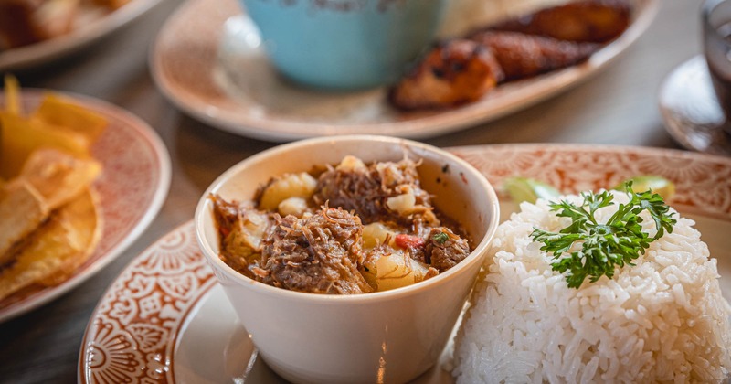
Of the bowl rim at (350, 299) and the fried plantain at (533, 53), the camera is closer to the bowl rim.
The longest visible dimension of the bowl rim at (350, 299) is 0.101m.
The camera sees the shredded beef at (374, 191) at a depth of 0.381m.
